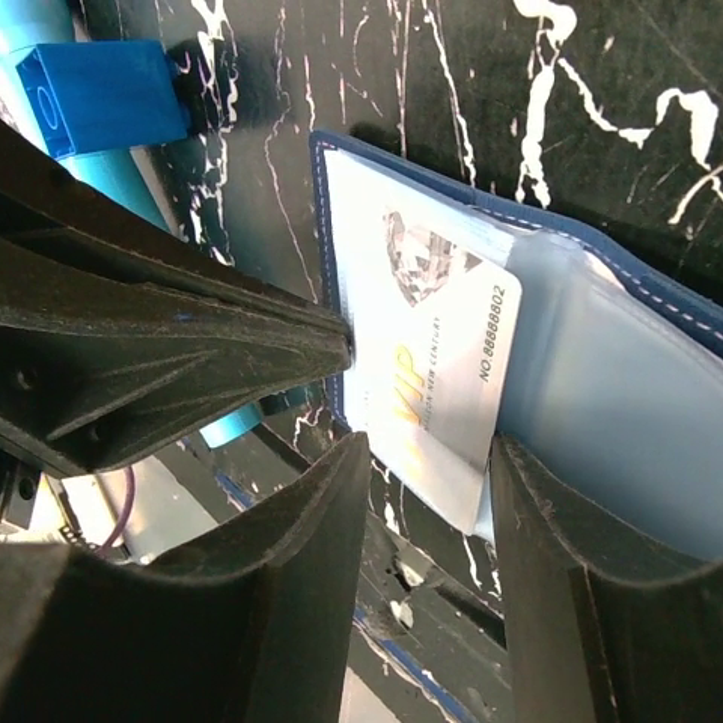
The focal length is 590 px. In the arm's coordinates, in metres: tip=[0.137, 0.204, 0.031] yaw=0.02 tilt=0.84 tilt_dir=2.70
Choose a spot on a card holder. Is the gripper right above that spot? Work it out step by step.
Card holder: at (677, 451)
Spot straight below the gripper: (450, 433)
Offset right in the image ≈ 0.057 m
Offset up in the image ≈ 0.025 m (measured in the arm's xy plane; from this camera angle, the point appears below the landing spot)
Image right, in the arm's axes = (cos(yaw), sin(yaw)) = (cos(0.02), sin(0.02)) = (1.000, 0.020)
Image up, in the arm's axes = (-sin(yaw), cos(yaw)) = (-0.020, 1.000)
Move = offset right · image right + offset up · image up = 0.057 · (1.000, 0.020) + 0.025 · (-0.020, 1.000) = (0.057, 0.026) m
New position = tip + move = (0.137, 0.204) + (0.057, 0.026) = (0.194, 0.230) m
Length of the move = √(0.057² + 0.026²) = 0.063 m
Lined up (within 0.02 m)? 0.063 ≥ 0.02, so no
